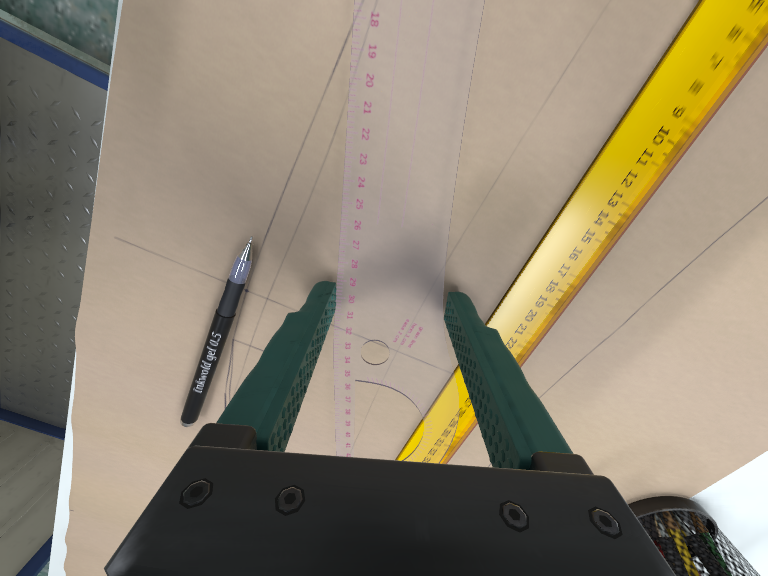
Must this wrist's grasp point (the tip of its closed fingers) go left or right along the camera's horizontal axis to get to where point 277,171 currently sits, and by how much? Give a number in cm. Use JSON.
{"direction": "left", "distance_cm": 5.5}

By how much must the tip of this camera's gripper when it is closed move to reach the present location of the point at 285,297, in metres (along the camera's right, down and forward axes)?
(-0.060, -0.001, 0.008)

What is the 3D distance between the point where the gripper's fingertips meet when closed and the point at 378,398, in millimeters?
76

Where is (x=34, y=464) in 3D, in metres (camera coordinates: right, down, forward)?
(-0.710, 0.359, 0.626)

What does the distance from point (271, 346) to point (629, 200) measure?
0.571 feet

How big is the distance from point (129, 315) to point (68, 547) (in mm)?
275

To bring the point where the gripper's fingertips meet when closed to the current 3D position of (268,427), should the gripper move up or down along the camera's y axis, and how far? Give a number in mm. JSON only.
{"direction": "down", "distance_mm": 27}

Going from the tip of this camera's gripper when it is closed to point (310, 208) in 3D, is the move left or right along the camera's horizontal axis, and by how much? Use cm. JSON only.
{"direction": "left", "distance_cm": 4.1}

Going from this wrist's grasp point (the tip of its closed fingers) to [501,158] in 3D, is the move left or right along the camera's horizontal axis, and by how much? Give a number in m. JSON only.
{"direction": "right", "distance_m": 0.051}

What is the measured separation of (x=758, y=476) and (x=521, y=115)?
12.36 inches

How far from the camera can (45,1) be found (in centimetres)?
52.2

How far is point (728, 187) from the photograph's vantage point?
0.484ft

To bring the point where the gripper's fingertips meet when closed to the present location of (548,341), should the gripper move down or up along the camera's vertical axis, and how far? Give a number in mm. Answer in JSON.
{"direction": "down", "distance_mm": 25}

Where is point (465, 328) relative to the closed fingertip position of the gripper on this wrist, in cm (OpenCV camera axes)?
(3.0, 1.0, -3.9)

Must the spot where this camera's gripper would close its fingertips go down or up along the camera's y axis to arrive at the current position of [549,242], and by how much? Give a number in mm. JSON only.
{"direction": "up", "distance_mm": 30}

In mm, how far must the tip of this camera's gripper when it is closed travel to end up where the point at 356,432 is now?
109

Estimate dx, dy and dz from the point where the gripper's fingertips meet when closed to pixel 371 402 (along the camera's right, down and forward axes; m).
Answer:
(-0.012, 0.069, 0.037)

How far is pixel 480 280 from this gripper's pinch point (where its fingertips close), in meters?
0.050

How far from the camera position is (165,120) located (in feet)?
0.465

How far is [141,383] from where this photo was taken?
203 mm
